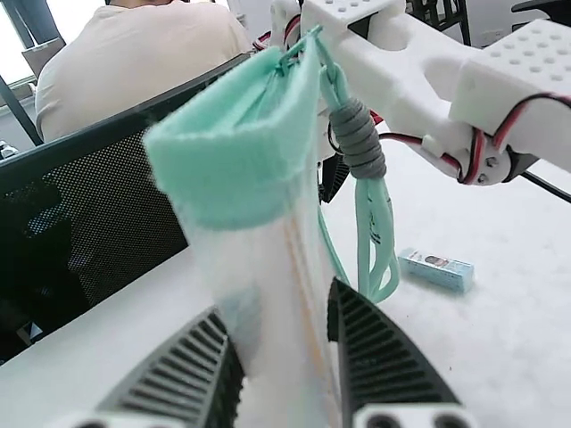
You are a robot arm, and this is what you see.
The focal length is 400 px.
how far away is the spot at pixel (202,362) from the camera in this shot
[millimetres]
96 mm
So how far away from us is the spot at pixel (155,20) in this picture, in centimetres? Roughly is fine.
73 cm
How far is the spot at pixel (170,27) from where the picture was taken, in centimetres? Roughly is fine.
74 cm
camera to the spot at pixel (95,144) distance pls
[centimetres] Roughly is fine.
57 cm
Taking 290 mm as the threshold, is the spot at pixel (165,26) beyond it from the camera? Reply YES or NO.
YES
